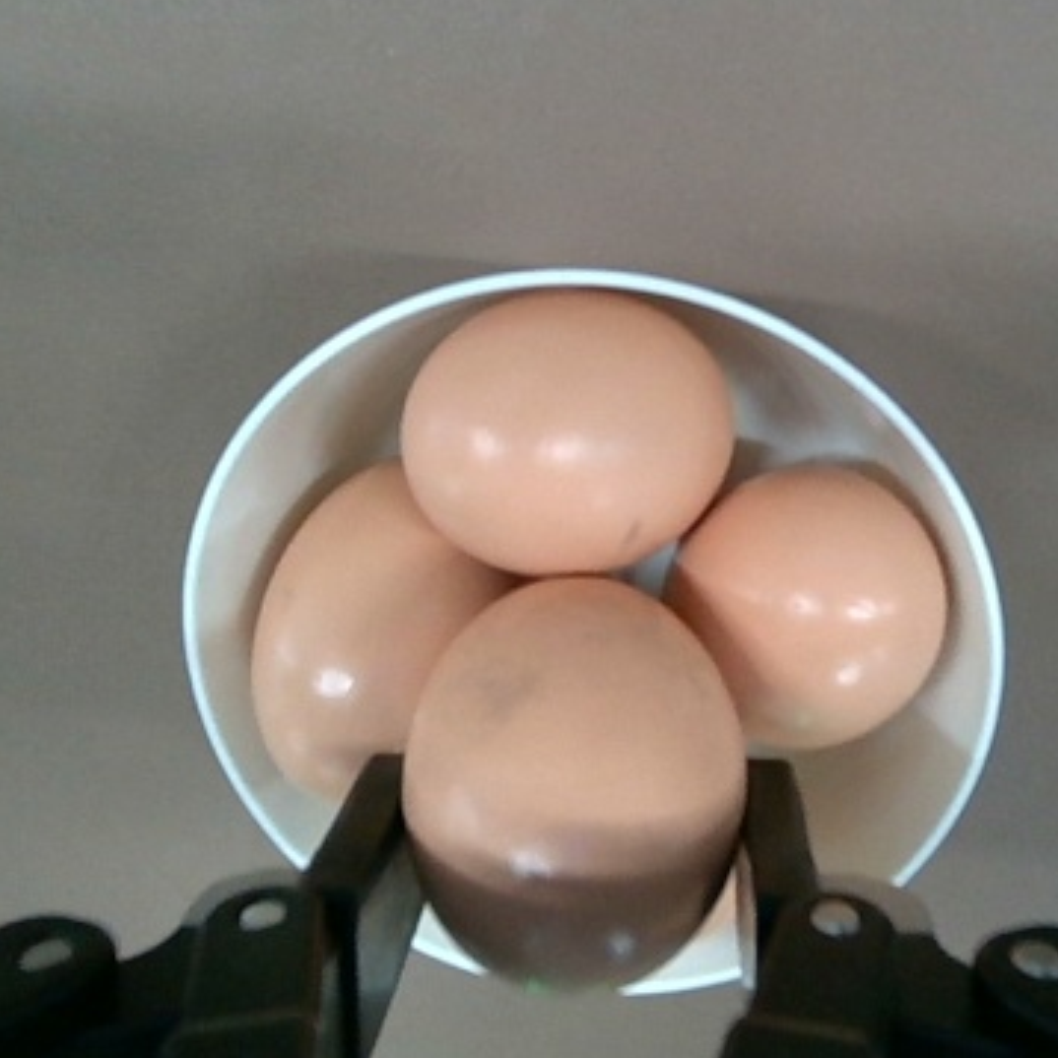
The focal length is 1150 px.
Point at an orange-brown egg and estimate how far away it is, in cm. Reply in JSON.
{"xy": [577, 749], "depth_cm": 13.7}
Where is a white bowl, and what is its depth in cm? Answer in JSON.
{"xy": [885, 793], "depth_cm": 17.8}
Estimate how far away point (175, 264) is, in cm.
19.7
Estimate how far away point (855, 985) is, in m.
0.106
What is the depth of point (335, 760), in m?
0.165
